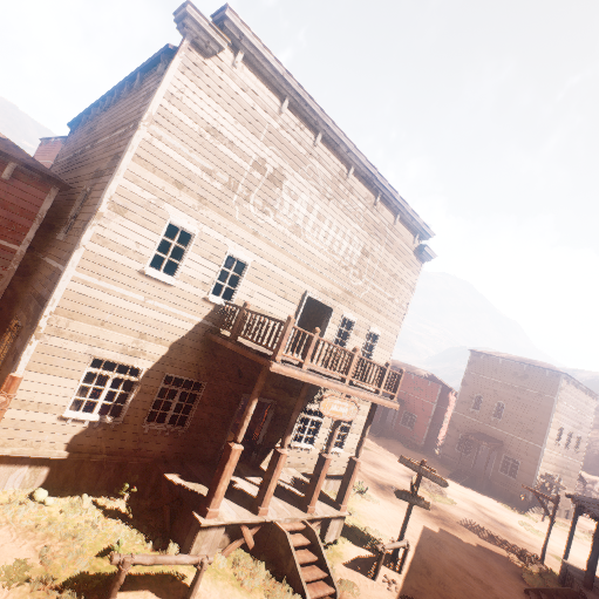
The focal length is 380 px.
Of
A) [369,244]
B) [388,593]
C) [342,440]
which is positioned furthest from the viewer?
[342,440]

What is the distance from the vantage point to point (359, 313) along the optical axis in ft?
52.2

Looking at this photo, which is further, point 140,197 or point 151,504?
point 151,504

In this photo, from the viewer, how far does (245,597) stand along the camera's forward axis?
8.46 meters

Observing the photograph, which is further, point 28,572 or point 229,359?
point 229,359

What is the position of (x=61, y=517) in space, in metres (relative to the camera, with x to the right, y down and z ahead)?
(-5.26, 4.79, 8.57)

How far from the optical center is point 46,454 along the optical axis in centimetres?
886

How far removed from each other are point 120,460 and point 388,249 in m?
12.6

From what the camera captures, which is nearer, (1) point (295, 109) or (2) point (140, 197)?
(2) point (140, 197)

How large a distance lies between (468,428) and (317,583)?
1165 inches

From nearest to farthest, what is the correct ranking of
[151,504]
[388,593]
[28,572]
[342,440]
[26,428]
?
[28,572] < [26,428] < [151,504] < [388,593] < [342,440]

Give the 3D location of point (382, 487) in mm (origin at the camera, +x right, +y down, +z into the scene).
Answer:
(4552, 10172, 21079)

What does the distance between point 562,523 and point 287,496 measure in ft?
98.2

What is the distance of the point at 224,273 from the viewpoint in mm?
24917

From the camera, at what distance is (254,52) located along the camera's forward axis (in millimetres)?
10327

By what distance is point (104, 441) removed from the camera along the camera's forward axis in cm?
980

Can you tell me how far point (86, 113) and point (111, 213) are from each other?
9.80m

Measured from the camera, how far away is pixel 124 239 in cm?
918

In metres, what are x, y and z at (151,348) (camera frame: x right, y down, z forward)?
(-3.96, 1.29, 10.15)

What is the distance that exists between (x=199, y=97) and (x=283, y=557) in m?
12.0

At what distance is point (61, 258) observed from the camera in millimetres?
9186

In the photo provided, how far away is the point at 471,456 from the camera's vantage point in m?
33.7

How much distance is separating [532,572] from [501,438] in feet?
55.6
